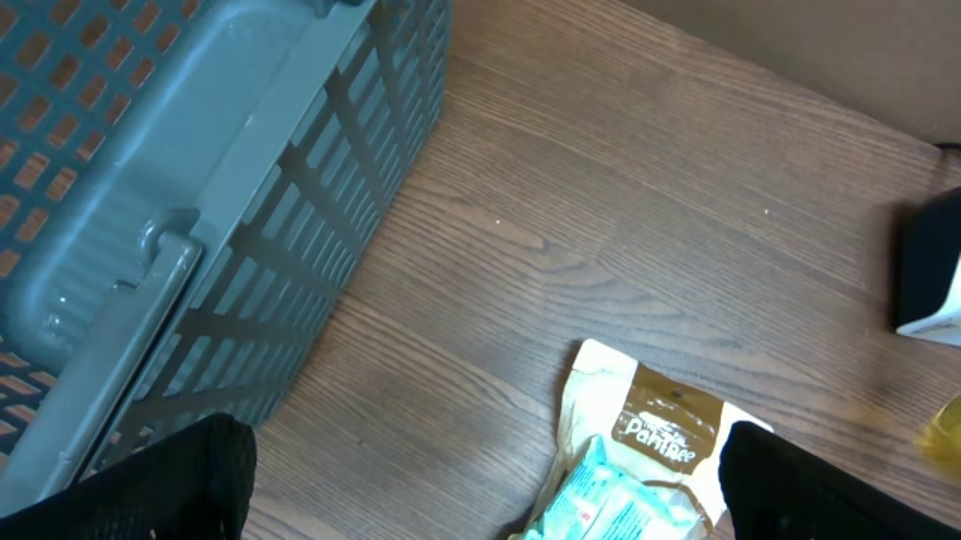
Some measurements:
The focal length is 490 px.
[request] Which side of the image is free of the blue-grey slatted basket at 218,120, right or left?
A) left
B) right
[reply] B
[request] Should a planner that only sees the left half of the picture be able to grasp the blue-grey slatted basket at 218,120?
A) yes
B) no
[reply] A
